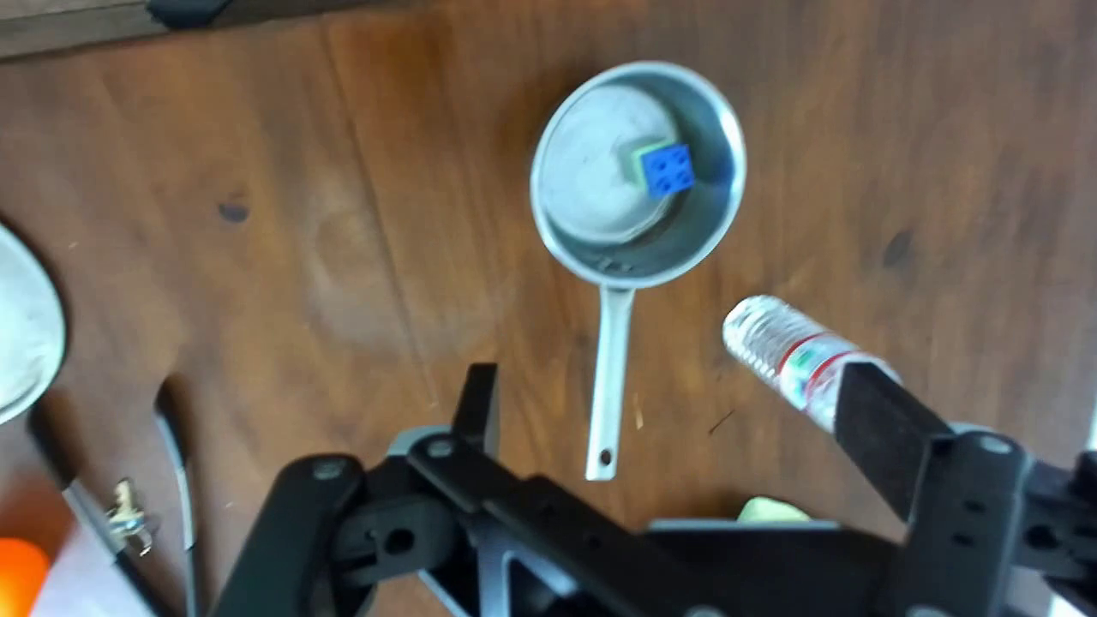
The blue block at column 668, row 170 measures 0.038 m across.
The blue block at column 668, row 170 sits 0.486 m from the camera.
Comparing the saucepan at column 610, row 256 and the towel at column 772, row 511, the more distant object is the towel.
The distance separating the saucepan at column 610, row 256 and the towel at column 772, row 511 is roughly 0.363 m.
